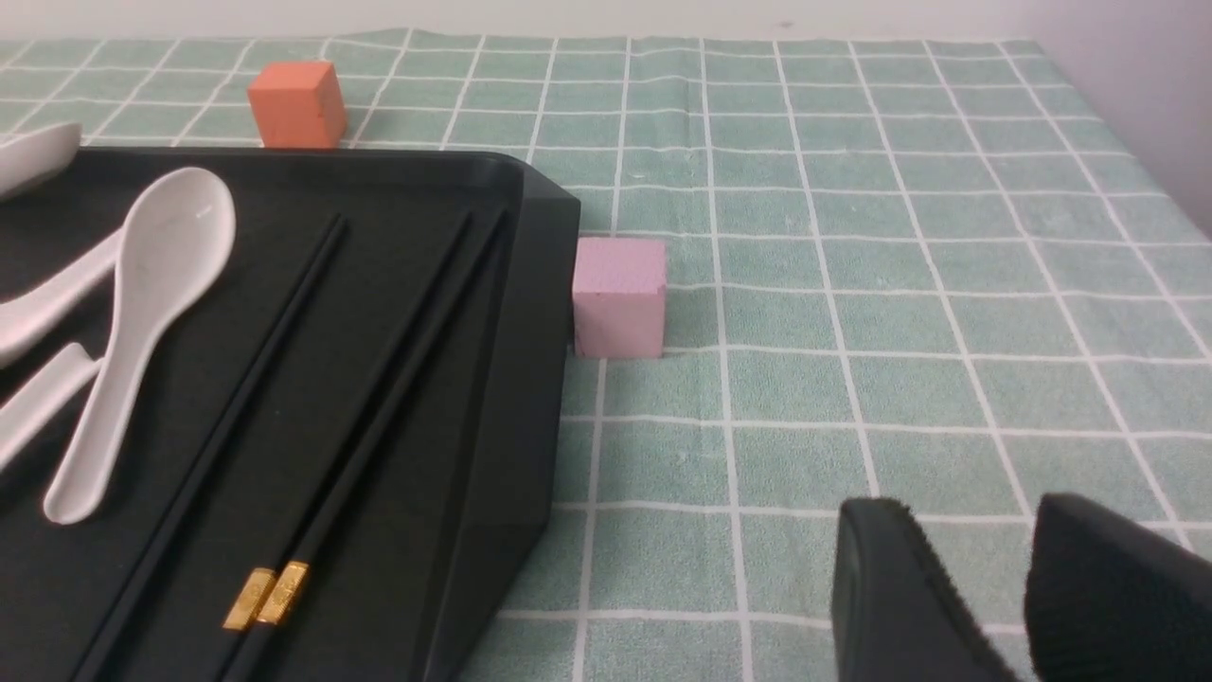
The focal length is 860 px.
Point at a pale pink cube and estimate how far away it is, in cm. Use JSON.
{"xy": [618, 296], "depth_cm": 33.6}
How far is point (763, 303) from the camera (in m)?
0.376
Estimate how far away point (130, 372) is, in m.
0.334
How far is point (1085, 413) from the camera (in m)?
0.320
